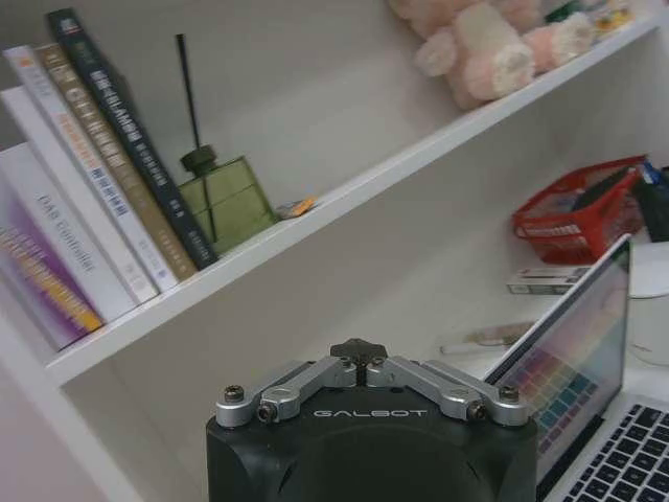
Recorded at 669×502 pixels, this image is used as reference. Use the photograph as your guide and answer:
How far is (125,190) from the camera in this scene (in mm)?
375

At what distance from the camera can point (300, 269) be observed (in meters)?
0.651

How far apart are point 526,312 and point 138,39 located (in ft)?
2.387

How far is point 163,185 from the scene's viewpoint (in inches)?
15.33

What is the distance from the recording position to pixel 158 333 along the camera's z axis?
0.558 m

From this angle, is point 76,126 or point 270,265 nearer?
point 76,126

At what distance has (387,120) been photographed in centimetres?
72.1

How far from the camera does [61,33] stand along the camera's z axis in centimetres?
35.6

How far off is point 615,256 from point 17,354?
47.8cm

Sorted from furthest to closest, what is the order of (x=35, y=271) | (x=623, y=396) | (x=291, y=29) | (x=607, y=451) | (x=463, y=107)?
(x=463, y=107)
(x=291, y=29)
(x=623, y=396)
(x=607, y=451)
(x=35, y=271)

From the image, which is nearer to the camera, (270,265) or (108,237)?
(108,237)

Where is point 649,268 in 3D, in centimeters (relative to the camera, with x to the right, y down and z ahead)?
(37.5, 1.4, 48.7)

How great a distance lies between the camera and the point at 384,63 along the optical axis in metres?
0.720

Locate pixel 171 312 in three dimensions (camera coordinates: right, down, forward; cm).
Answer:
(-13.7, 4.6, 34.4)

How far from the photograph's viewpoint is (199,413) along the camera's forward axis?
0.579 m

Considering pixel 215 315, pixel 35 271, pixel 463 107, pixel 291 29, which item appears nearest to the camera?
pixel 35 271

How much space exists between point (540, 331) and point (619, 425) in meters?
0.218

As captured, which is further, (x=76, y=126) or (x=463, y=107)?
(x=463, y=107)

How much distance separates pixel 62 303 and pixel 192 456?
324 mm

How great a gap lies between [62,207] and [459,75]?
60.4cm

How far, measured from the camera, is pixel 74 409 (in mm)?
313

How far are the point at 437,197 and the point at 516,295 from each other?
0.239 m

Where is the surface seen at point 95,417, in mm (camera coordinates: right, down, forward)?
(-202, 136, 345)
